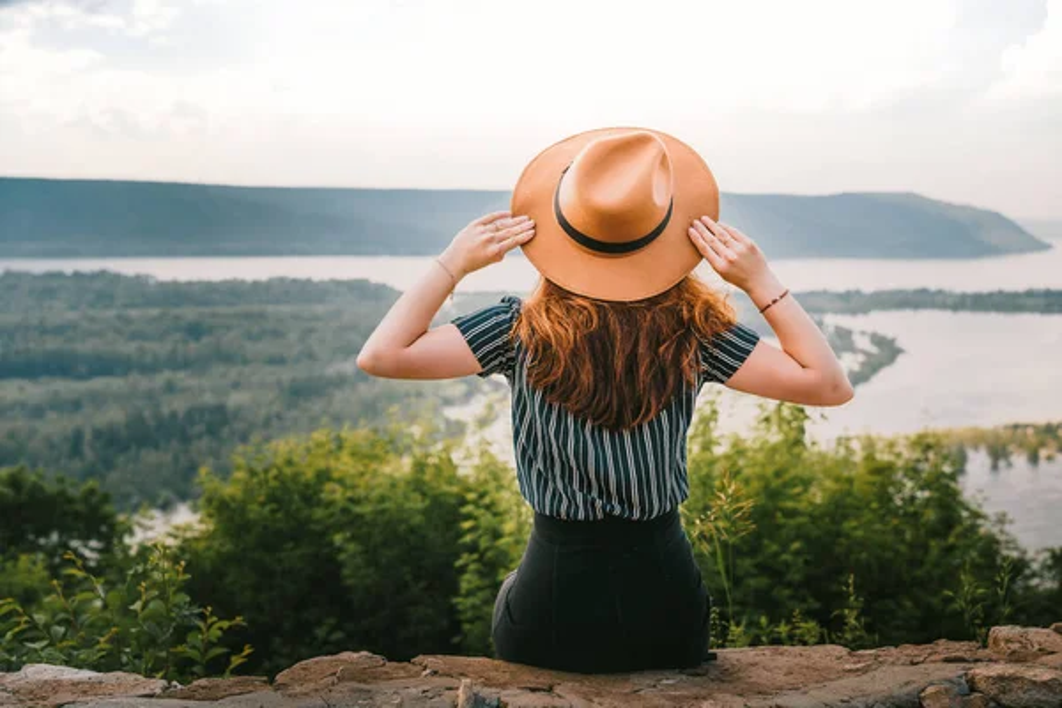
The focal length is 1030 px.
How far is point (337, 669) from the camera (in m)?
2.48
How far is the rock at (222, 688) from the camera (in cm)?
239.8
